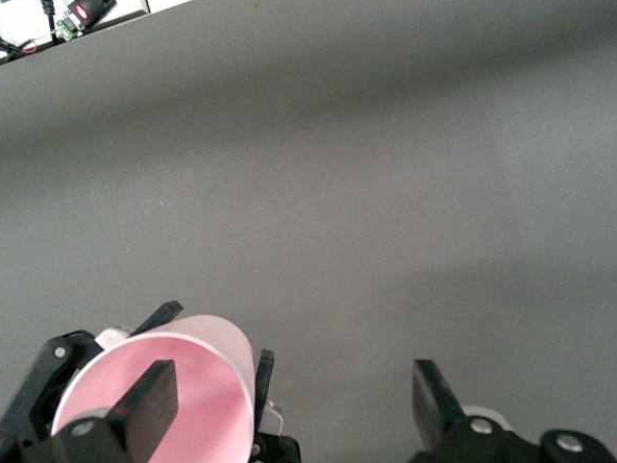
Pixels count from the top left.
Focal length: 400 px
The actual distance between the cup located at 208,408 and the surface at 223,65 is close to 44.9 cm.
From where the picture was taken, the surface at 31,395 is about 19.3 cm away.
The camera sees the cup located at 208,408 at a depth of 21.1 cm.
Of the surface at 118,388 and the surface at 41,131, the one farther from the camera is the surface at 41,131.
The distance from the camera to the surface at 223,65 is 52.9 cm.
